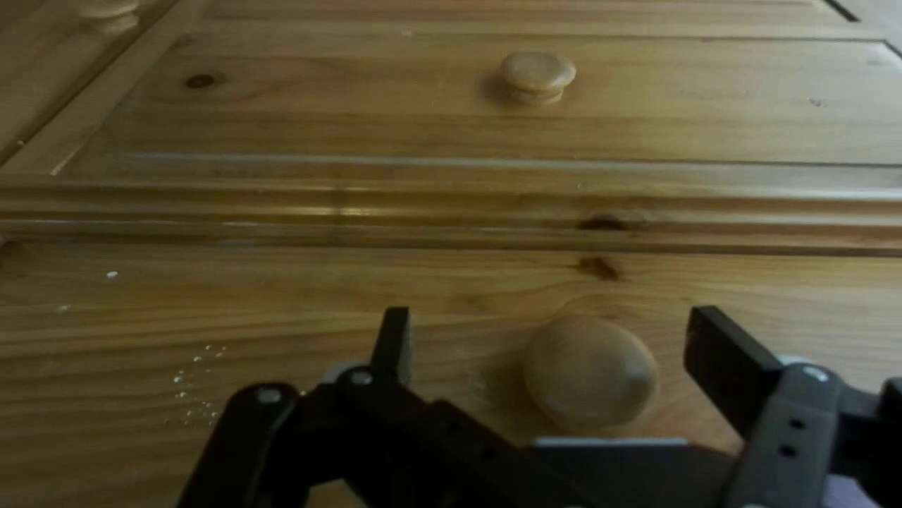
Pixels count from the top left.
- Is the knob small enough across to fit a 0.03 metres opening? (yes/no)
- No.
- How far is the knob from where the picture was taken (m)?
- 0.182 metres.
